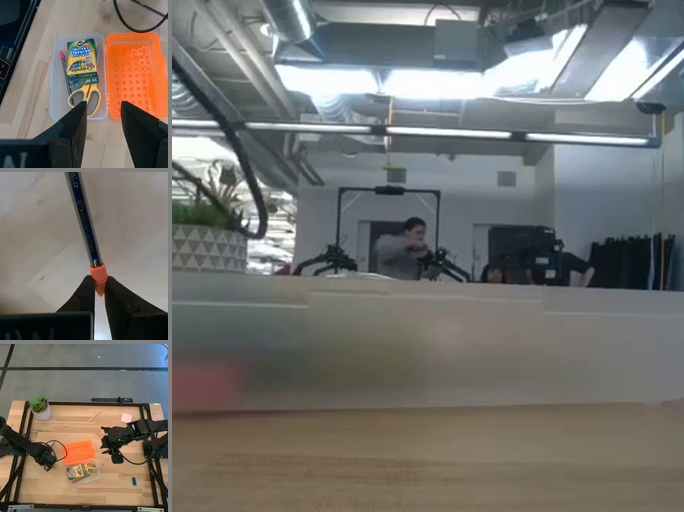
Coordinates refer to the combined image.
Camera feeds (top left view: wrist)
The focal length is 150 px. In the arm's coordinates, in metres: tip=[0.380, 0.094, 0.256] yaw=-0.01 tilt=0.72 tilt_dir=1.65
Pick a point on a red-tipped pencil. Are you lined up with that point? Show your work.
Red-tipped pencil: at (64, 67)
Spot straight below the gripper: (102, 131)
Offset right in the image ≈ -0.097 m
Offset up in the image ≈ 0.160 m
Image right, in the arm's axes = (cos(yaw), sin(yaw)) = (cos(-0.01), sin(-0.01)) = (1.000, -0.010)
Image up, in the arm's axes = (-sin(yaw), cos(yaw)) = (0.010, 1.000)
Move = offset right * image right + offset up * image up = -0.097 * (1.000, -0.010) + 0.160 * (0.010, 1.000) = (-0.095, 0.161) m
Goal = tip + move = (0.380, 0.094) + (-0.095, 0.161) = (0.285, 0.255) m
Distance to move = sqrt((-0.095)^2 + 0.161^2) = 0.187 m
Lined up (within 0.02 m)? 0.187 >= 0.02, so no
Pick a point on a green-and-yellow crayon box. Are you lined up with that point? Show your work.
Green-and-yellow crayon box: at (80, 63)
Spot straight below the gripper: (102, 131)
Offset right in the image ≈ -0.049 m
Offset up in the image ≈ 0.154 m
Image right, in the arm's axes = (cos(yaw), sin(yaw)) = (cos(-0.01), sin(-0.01)) = (1.000, -0.010)
Image up, in the arm's axes = (-sin(yaw), cos(yaw)) = (0.010, 1.000)
Move = offset right * image right + offset up * image up = -0.049 * (1.000, -0.010) + 0.154 * (0.010, 1.000) = (-0.047, 0.154) m
Goal = tip + move = (0.380, 0.094) + (-0.047, 0.154) = (0.333, 0.248) m
Distance to move = sqrt((-0.047)^2 + 0.154^2) = 0.161 m
Lined up (within 0.02 m)? 0.161 >= 0.02, so no
